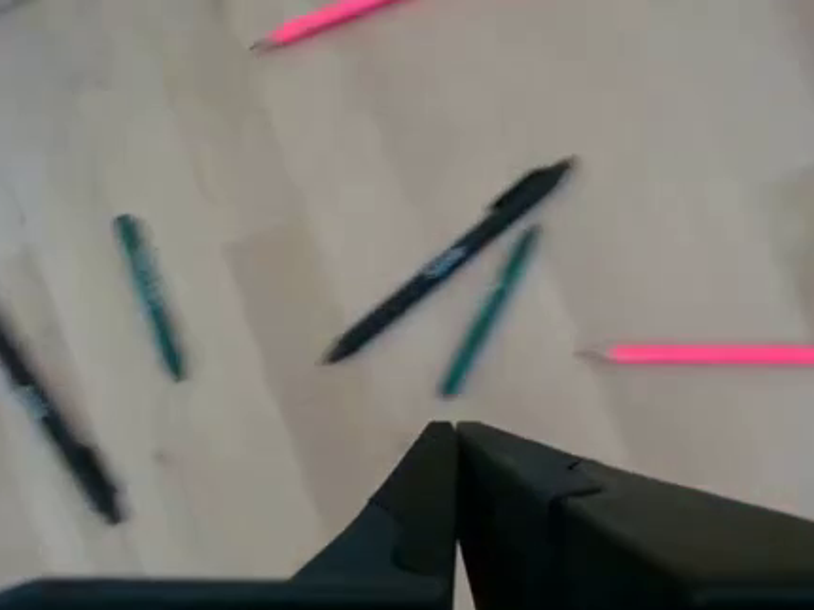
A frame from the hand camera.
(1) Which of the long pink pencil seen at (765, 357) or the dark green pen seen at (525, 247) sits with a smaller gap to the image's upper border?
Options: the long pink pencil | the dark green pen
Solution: the dark green pen
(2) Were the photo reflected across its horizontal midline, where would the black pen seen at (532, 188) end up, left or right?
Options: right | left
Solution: right
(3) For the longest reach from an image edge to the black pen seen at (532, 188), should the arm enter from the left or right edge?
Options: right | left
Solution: left
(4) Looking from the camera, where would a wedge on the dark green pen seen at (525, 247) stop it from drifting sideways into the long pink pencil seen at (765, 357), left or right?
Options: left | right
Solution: right
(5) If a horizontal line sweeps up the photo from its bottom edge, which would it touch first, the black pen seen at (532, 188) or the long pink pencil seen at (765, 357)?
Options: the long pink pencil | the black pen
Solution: the long pink pencil
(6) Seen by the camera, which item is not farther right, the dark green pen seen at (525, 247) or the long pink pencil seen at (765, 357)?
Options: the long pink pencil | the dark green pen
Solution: the dark green pen
